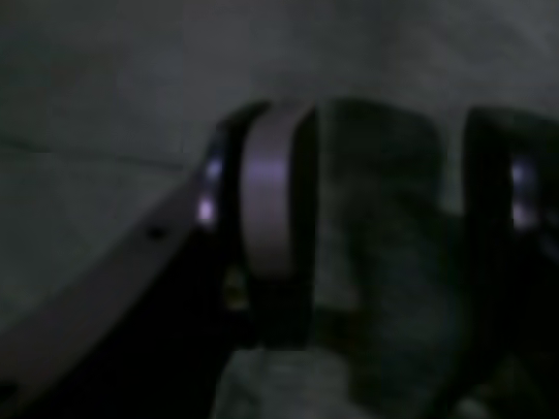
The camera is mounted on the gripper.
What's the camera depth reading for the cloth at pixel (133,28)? Roughly 183 mm.
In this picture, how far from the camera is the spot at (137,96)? Roughly 195 mm.
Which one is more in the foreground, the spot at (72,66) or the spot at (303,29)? The spot at (303,29).
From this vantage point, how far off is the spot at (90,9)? Roughly 194 mm.
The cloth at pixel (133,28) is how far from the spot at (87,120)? Roughly 47 mm.
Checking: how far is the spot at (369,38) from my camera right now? Roughly 127 mm.
